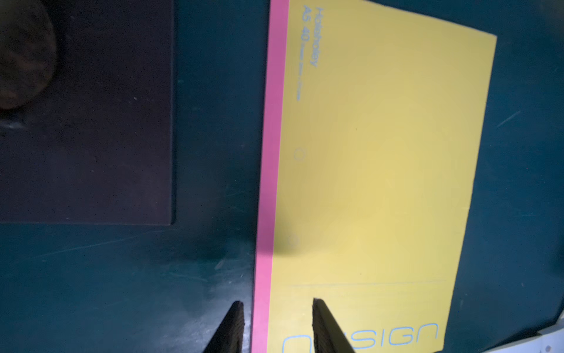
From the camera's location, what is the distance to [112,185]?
104mm

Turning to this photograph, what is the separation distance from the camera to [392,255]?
135mm

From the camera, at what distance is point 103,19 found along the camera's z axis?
95mm

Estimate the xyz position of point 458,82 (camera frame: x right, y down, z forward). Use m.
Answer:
(0.118, -0.064, 0.130)

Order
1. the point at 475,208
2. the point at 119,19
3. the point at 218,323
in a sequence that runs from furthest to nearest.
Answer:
the point at 475,208, the point at 218,323, the point at 119,19

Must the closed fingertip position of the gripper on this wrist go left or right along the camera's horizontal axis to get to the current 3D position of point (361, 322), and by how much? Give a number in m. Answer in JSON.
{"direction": "right", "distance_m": 0.057}

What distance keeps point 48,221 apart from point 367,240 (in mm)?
178

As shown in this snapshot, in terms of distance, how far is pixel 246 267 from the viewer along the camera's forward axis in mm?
121

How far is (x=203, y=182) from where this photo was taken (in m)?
0.111

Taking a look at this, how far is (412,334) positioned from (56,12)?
274 mm

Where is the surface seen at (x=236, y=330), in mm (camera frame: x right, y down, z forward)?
(-16, 52, 76)

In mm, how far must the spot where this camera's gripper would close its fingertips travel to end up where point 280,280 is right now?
27

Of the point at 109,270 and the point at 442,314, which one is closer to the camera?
the point at 109,270

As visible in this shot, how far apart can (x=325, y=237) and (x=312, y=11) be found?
0.121 meters

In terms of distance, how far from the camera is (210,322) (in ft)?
0.396

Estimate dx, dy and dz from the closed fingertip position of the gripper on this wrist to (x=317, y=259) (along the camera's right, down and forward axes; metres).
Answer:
(0.024, -0.007, 0.029)

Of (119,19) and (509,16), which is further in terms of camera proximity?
(509,16)

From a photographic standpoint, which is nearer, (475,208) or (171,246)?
(171,246)

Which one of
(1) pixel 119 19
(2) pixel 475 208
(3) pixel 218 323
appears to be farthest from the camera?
(2) pixel 475 208

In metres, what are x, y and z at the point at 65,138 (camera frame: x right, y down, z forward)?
(-0.106, -0.022, 0.097)

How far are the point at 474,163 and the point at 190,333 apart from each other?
0.217 m

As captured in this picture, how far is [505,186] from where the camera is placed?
148 mm

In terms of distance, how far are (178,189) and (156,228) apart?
24mm

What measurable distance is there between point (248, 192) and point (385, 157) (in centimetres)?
8.9

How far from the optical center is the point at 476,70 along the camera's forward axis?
132 mm

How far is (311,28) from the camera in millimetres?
109

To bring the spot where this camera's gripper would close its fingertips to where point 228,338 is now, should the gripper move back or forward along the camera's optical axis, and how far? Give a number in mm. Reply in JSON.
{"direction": "back", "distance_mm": 28}
